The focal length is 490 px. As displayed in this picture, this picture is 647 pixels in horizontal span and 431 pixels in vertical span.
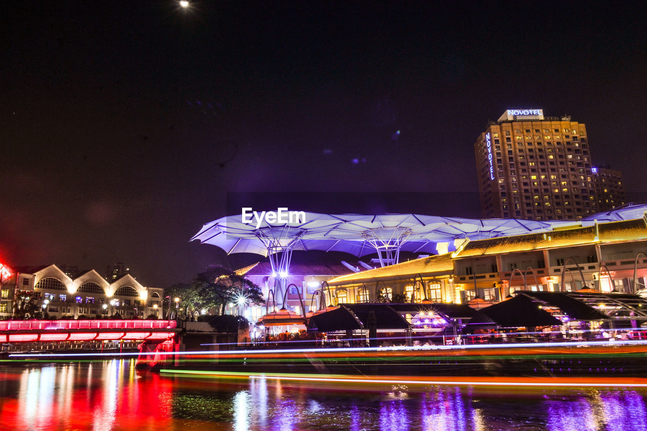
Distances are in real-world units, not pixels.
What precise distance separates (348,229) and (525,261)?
81.0 ft

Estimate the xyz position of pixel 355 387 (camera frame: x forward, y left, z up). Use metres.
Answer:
(18.25, -1.20, -6.44)

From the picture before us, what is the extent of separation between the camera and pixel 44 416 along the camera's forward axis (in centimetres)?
1420

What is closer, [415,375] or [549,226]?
[415,375]

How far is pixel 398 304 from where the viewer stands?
2641cm

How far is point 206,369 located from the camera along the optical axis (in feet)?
92.2

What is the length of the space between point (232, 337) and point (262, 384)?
21.4 meters

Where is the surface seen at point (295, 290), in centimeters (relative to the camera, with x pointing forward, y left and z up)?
(7219, 415, -1115)

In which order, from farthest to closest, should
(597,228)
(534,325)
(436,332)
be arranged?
(597,228)
(436,332)
(534,325)

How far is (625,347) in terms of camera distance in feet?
65.1

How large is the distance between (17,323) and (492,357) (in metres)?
27.5

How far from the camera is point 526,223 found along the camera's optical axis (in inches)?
2613

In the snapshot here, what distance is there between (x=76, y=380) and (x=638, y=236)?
40.3 meters

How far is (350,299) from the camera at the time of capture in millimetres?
57781

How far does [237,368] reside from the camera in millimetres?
26906

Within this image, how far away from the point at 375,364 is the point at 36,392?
14451 millimetres

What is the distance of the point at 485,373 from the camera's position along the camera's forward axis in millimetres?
18906

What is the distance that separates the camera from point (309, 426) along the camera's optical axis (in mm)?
11297

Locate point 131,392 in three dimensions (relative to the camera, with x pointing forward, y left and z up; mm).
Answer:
(19797, 7791, -7206)

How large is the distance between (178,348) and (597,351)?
2560cm

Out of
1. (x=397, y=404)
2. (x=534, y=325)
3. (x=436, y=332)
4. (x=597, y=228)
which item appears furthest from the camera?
(x=597, y=228)

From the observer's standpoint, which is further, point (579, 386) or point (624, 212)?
point (624, 212)

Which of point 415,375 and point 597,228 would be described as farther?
point 597,228
